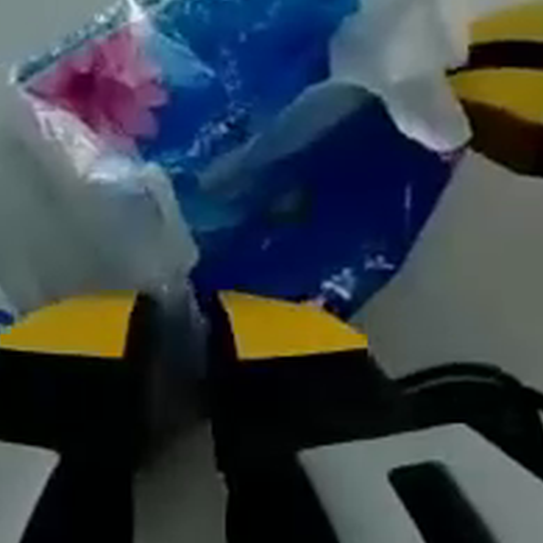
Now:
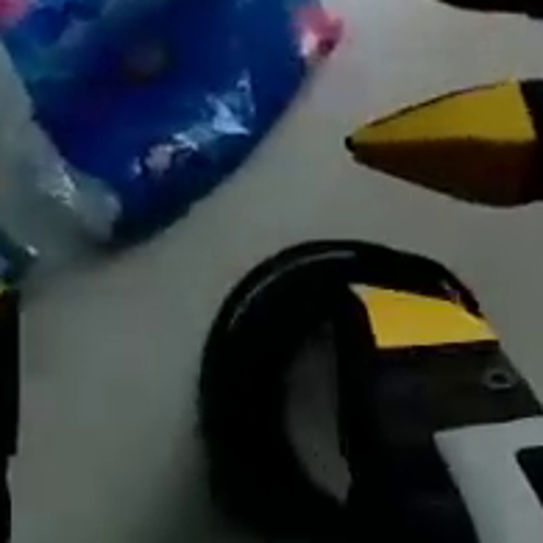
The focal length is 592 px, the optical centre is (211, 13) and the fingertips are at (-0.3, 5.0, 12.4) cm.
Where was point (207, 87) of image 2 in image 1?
[360, 233]
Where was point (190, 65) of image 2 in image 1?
[340, 205]
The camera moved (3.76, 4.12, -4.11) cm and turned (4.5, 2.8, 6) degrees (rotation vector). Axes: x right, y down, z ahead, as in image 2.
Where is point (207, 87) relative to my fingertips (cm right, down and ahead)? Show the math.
Match in image 1: (360, 233)
Lens distortion: large, but it mostly cancels out here
With the camera's turn undone = (360, 233) rotated by (-4.5, -2.8, -6) degrees = (359, 269)
Shift in y = 269 - 87 = 182 px
Pixels from centre = 269 - 13 = 256 px
Depth = (focal length × move down - pixels from centre × move ahead) / shift = (592 × 4.12 - 256 × (-4.11)) / 182 = (2439.04 - (-1052.16)) / 182 = 3491.2 / 182 = 19.2 cm
Right of the camera = (x - centre x) × depth / focal length = (207 - 211) × 19.2 / 592 = -0.1 cm
Down from the camera = (y - centre y) × depth / focal length = (87 - 13) × 19.2 / 592 = 2.4 cm
From the fingertips = (right, down, depth) - fingertips = (-0.1, 2.4, 19.2) - (-0.3, 5.0, 12.4) = (0.2, -2.6, 6.8) cm
Between the fingers? no
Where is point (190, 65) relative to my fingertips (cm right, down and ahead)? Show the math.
Match in image 1: (340, 205)
Lens distortion: large, but it mostly cancels out here
With the camera's turn undone = (340, 205) rotated by (-4.5, -2.8, -6) degrees = (335, 242)
Shift in y = 242 - 65 = 177 px
Pixels from centre = 242 - 13 = 229 px
Depth = (focal length × move down - pixels from centre × move ahead) / shift = (592 × 4.12 - 229 × (-4.11)) / 177 = (2439.04 - (-941.19)) / 177 = 3380.23 / 177 = 19.1 cm
Right of the camera = (x - centre x) × depth / focal length = (190 - 211) × 19.1 / 592 = -0.7 cm
Down from the camera = (y - centre y) × depth / focal length = (65 - 13) × 19.1 / 592 = 1.7 cm
From the fingertips = (right, down, depth) - fingertips = (-0.7, 1.7, 19.1) - (-0.3, 5.0, 12.4) = (-0.4, -3.3, 6.7) cm
Between the fingers? no
